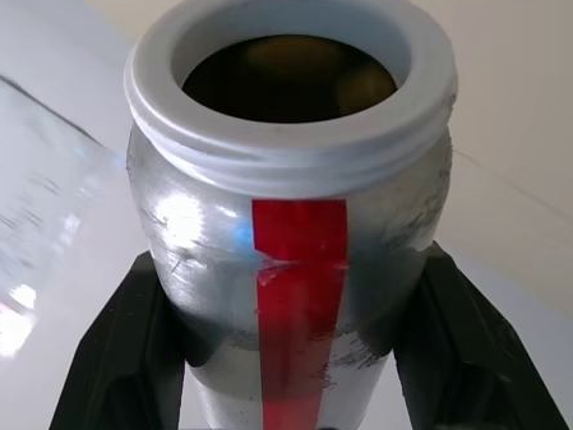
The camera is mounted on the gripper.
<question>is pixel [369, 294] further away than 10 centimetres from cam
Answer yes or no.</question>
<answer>No</answer>
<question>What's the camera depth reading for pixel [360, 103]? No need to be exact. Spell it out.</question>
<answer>Nine centimetres</answer>
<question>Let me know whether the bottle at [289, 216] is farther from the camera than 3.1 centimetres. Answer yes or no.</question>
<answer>Yes</answer>
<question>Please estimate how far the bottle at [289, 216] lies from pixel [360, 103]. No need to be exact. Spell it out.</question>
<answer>Three centimetres</answer>
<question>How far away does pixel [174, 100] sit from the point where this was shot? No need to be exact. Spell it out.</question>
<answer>Seven centimetres</answer>
